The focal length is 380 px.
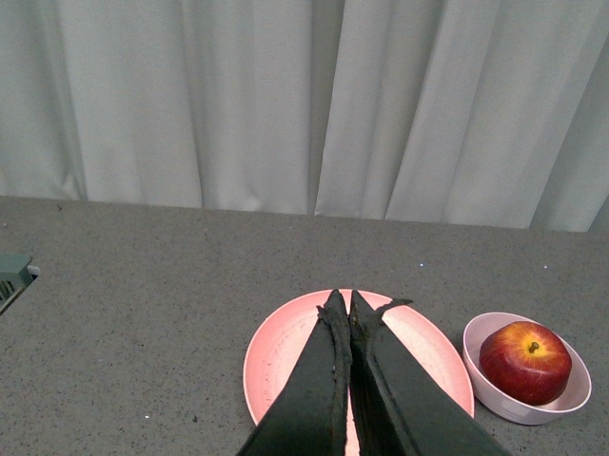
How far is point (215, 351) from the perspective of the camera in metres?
0.425

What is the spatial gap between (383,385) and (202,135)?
609 mm

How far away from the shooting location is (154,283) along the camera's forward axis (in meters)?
0.511

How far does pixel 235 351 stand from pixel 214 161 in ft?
1.120

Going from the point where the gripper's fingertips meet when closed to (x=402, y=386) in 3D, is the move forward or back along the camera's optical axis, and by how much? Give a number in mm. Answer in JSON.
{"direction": "back", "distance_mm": 35}

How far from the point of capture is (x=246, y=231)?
62.7 centimetres

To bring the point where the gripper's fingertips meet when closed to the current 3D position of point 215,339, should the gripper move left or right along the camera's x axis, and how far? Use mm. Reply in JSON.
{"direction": "left", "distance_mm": 112}

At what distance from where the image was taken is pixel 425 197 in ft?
2.137

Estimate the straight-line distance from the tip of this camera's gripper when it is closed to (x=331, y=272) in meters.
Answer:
0.454

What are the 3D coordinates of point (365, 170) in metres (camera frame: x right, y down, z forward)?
(0.103, -0.106, 0.631)

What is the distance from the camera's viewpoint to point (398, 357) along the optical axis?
0.074 metres

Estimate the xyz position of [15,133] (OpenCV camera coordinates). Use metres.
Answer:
(-0.466, -0.163, 0.609)

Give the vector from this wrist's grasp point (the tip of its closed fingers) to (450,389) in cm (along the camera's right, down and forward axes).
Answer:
(14.1, 14.2, 28.7)

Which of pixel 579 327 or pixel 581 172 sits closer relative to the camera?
pixel 579 327

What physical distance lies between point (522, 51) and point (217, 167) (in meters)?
0.491

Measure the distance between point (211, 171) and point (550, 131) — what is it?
21.69 inches

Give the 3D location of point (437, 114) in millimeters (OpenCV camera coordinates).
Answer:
(199, -178, 563)

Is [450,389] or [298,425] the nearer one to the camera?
[298,425]

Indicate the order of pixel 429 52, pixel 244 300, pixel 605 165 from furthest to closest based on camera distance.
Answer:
pixel 605 165 > pixel 429 52 > pixel 244 300

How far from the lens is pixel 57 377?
15.23 inches

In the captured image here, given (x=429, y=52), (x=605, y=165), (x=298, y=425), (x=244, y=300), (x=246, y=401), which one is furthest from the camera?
(x=605, y=165)

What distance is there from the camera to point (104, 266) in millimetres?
535

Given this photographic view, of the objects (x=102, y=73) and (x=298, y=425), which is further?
(x=102, y=73)

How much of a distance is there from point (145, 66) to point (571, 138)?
0.676m

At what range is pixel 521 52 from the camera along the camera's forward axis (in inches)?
20.73

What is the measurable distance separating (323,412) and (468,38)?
0.574m

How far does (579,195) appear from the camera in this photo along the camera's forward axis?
659mm
